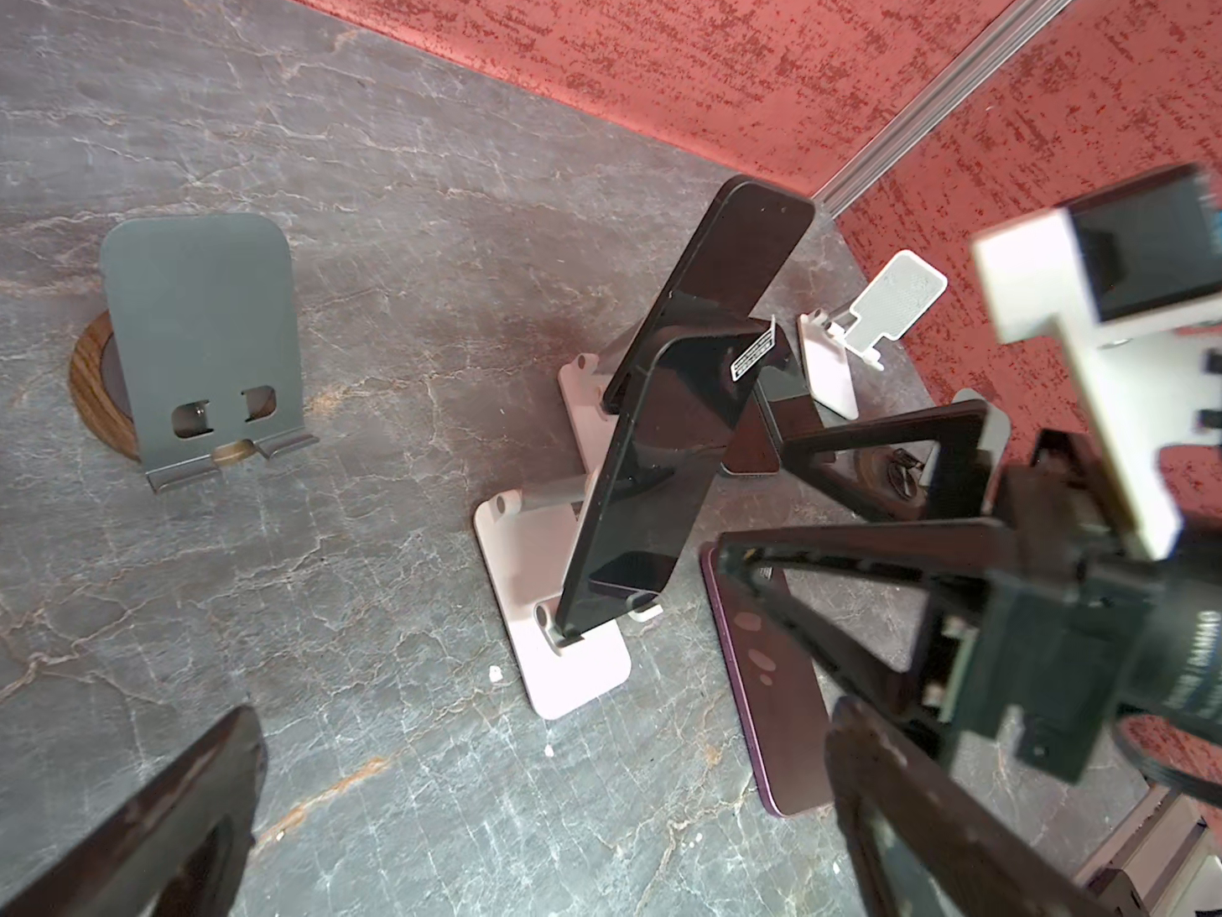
(1) Is it the purple-edged phone at x=775, y=695 or the grey stand at x=199, y=330 that's farther from the camera?
Solution: purple-edged phone
